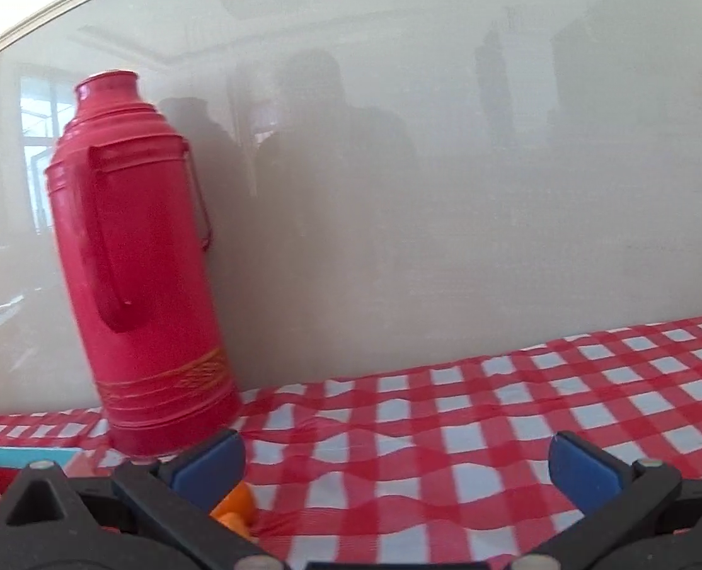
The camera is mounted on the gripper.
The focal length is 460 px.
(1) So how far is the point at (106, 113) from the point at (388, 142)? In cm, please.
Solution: The distance is about 28.6 cm.
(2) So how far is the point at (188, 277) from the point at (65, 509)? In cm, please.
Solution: The distance is about 36.7 cm.
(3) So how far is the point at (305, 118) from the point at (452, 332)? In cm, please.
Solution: The distance is about 28.7 cm.
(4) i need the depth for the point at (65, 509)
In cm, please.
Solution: Approximately 6.4 cm.
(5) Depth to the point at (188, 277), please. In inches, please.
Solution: The point at (188, 277) sits about 16.3 in away.
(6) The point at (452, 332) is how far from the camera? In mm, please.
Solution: 518 mm, roughly.
